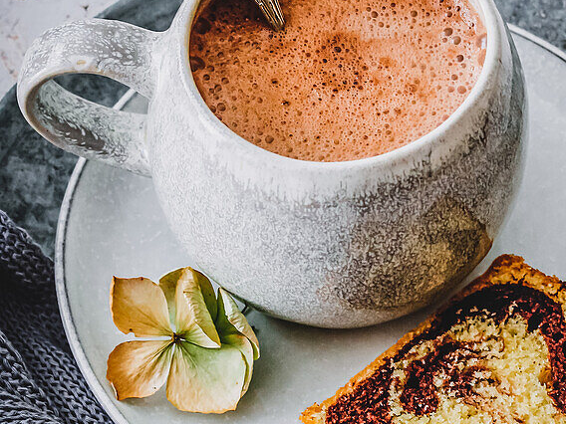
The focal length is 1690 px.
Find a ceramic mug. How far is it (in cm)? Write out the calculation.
Location: (285, 199)
Edges: (18, 85), (504, 212)
Apparent size = √((504 - 18)² + (212 - 85)²) = 502 px
Physical size ≈ 13.6 cm
Depth = focal length × physical size / apparent size = 1690 × 13.6 / 502 = 45.8 cm
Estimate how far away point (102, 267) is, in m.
0.512
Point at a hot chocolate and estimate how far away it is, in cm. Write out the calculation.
Location: (339, 56)
Edges: (191, 71), (483, 40)
Apparent size = √((483 - 191)² + (71 - 40)²) = 294 px
Physical size ≈ 8.3 cm
Depth = focal length × physical size / apparent size = 1690 × 8.3 / 294 = 47.7 cm
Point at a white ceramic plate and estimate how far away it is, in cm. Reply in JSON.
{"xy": [551, 224], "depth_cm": 51.8}
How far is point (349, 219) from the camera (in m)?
0.443
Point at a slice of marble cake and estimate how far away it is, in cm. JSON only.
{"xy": [488, 417], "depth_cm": 48.1}
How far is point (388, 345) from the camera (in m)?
0.500
